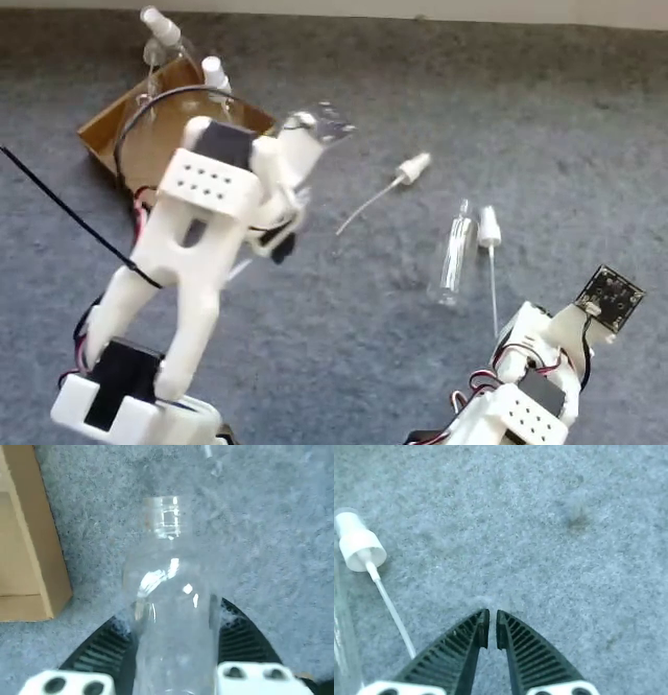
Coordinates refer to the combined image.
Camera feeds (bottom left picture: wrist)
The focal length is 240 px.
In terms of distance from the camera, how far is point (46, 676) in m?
0.075

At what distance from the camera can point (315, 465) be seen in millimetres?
175

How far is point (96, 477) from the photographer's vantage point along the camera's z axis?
0.191m

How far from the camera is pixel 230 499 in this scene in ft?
0.620

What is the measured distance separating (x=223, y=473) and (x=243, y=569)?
0.083 metres

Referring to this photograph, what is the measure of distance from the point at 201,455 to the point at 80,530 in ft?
0.389

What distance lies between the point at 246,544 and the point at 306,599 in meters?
0.079

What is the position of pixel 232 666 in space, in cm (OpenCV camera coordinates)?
(2.2, 3.2, 7.9)

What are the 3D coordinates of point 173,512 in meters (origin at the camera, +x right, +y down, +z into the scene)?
(0.005, -0.047, 0.192)

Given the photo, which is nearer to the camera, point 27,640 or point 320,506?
point 320,506

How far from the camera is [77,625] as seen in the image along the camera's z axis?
0.247 meters

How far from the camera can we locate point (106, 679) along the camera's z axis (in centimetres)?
7.5

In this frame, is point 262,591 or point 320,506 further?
point 262,591

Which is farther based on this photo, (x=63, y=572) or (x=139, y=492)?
(x=63, y=572)

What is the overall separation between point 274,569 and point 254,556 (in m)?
0.021

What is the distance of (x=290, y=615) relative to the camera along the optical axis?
22.3 cm

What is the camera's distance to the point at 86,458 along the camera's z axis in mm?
186
